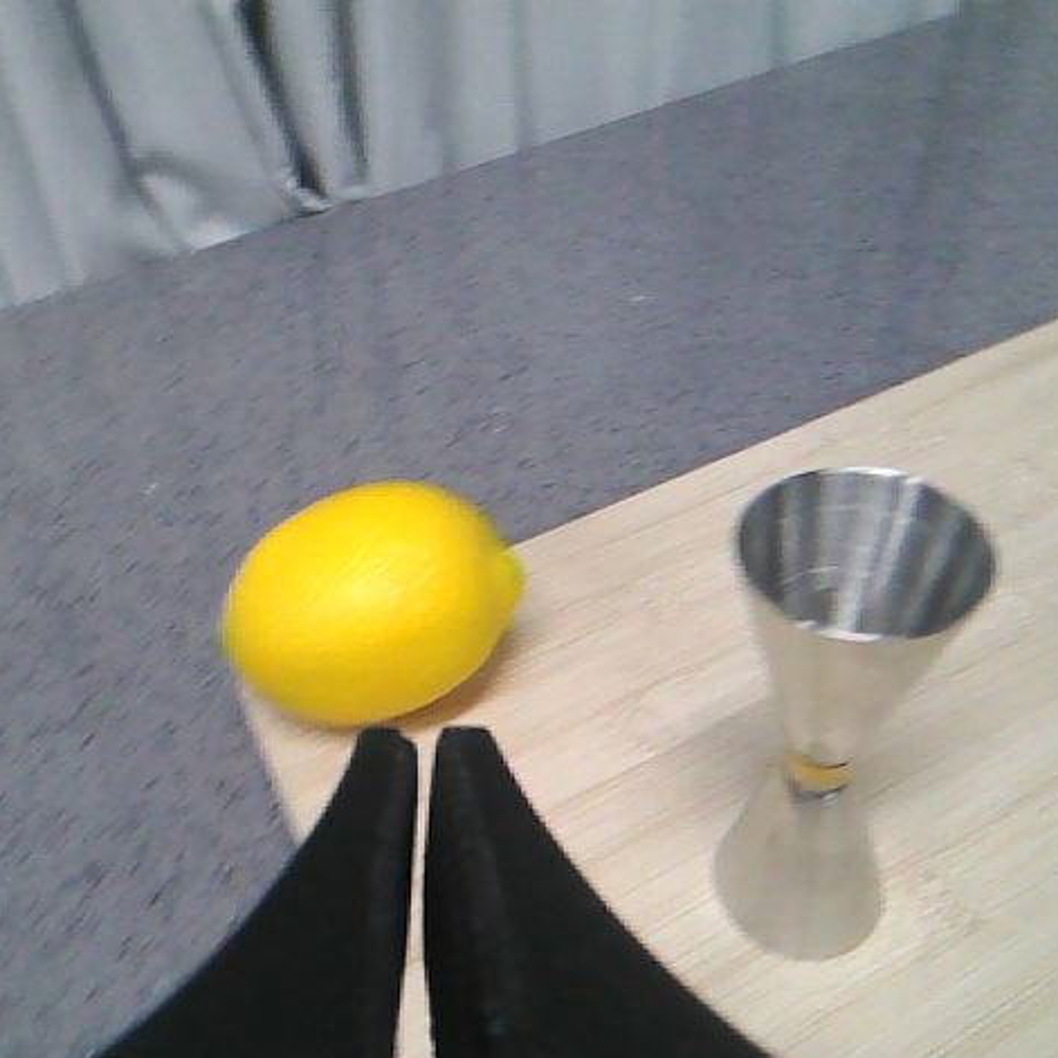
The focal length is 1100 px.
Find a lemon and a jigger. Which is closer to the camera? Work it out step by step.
Lemon: pixel (371, 600), depth ≈ 29.9 cm
Jigger: pixel (865, 567), depth ≈ 22.8 cm
Depths: 22.8 < 29.9
Closer: jigger
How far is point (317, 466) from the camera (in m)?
0.471
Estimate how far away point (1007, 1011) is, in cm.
25.6
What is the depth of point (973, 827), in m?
0.291
